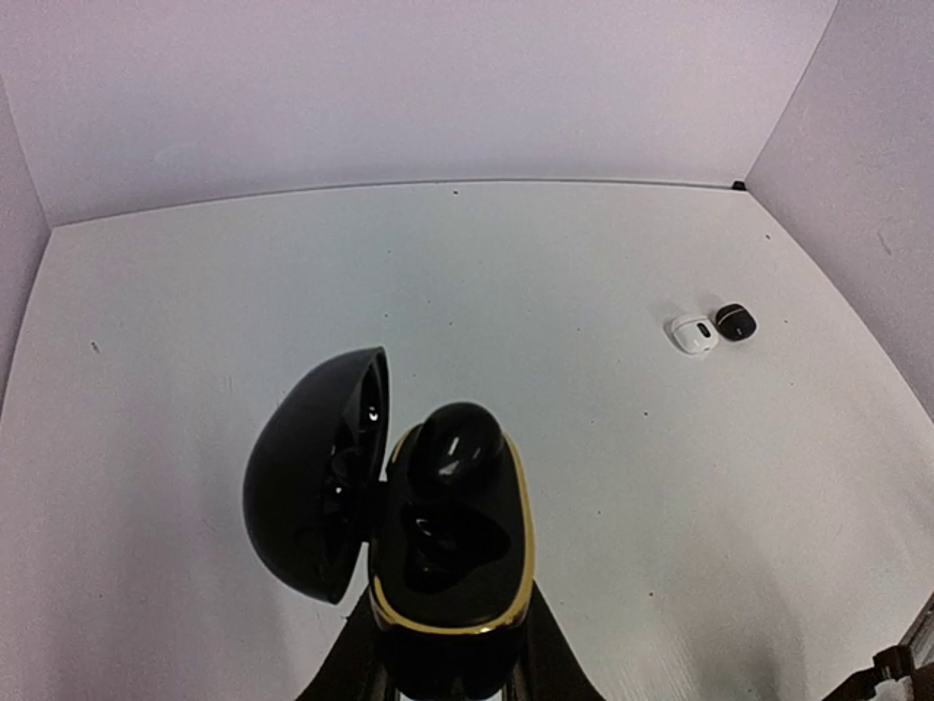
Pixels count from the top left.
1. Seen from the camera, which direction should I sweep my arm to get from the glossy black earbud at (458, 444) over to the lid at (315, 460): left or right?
left
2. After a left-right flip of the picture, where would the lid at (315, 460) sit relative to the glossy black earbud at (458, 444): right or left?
right
